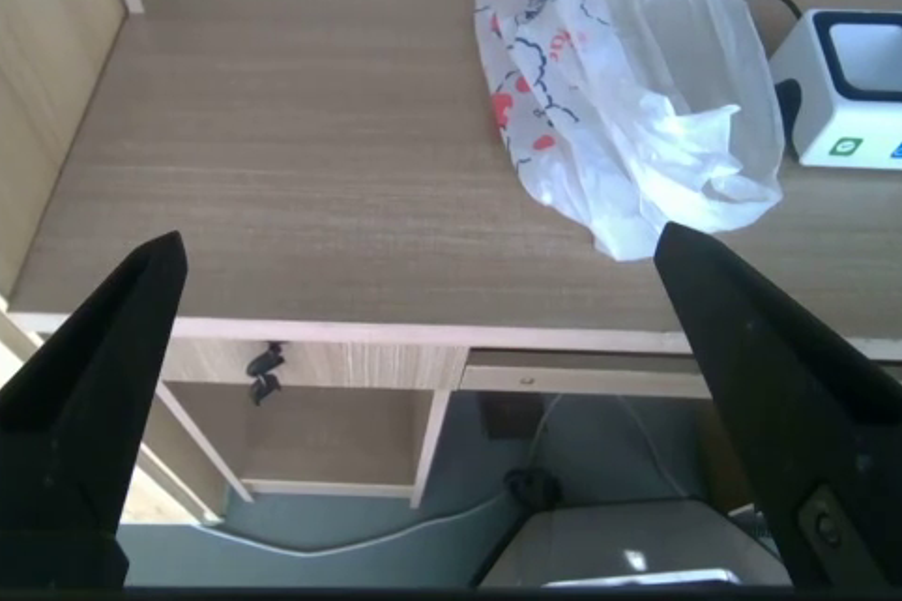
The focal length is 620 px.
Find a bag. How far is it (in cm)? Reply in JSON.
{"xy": [624, 87], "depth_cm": 35.1}
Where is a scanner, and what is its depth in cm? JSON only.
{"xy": [869, 87], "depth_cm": 44.1}
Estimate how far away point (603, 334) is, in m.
0.40
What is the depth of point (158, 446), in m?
0.69
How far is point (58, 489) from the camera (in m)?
0.08
